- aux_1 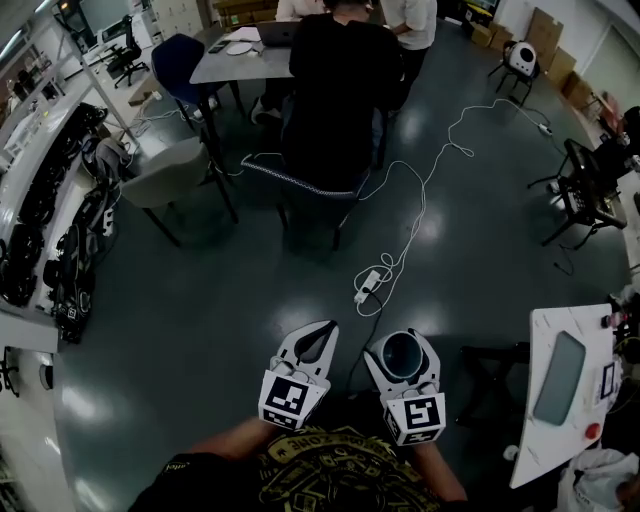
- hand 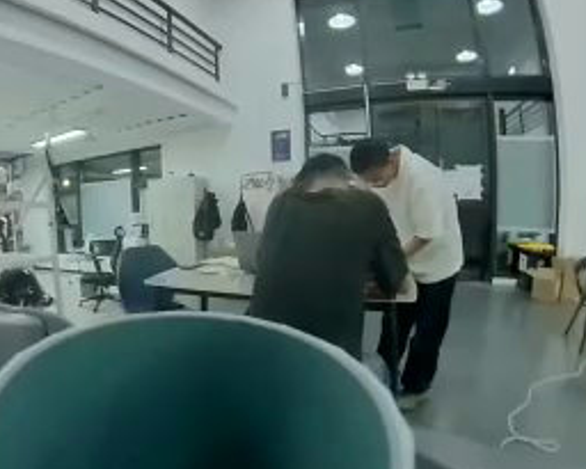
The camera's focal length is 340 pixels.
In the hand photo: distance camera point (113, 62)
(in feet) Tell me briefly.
8.9 feet or so.
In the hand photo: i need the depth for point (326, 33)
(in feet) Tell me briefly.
Around 16.3 feet.
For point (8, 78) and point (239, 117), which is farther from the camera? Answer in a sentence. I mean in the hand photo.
Point (239, 117) is further.
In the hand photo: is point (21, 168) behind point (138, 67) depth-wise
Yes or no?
No.
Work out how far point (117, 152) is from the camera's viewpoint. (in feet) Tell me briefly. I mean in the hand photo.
About 17.7 feet.
